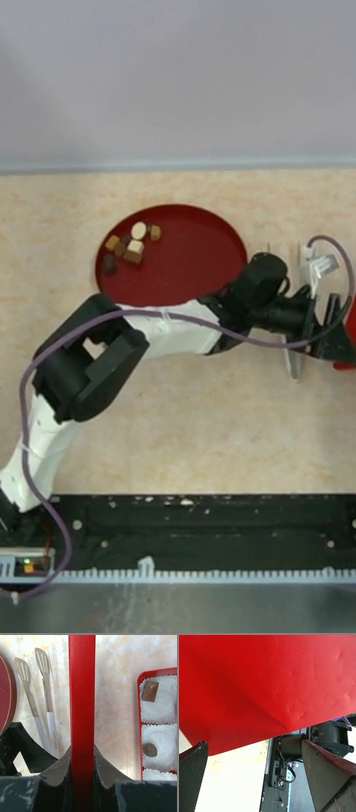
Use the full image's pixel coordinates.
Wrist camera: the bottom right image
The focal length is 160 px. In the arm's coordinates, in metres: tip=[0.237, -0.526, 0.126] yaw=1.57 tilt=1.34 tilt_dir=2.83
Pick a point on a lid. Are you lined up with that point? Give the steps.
Lid: at (262, 682)
Going straight down, the gripper lands at: (239, 746)
Error right in the image ≈ -0.026 m (measured parallel to the ground, though from here the point appears right of the landing spot)
Error up in the image ≈ 0.042 m
Image right, in the arm's axes = (cos(yaw), sin(yaw)) = (cos(1.57), sin(1.57)) = (0.001, 1.000)
Image up, in the arm's axes = (-sin(yaw), cos(yaw)) = (-1.000, 0.001)
Move = error right × image right + error up × image up = -0.026 × (0.001, 1.000) + 0.042 × (-1.000, 0.001) = (-0.042, -0.026) m
Goal = tip + move = (0.237, -0.526) + (-0.042, -0.026) = (0.195, -0.552) m
Distance to move = √((-0.042)² + (-0.026)²) = 0.049 m
Lined up (within 0.02 m)? 0.049 ≥ 0.02, so no
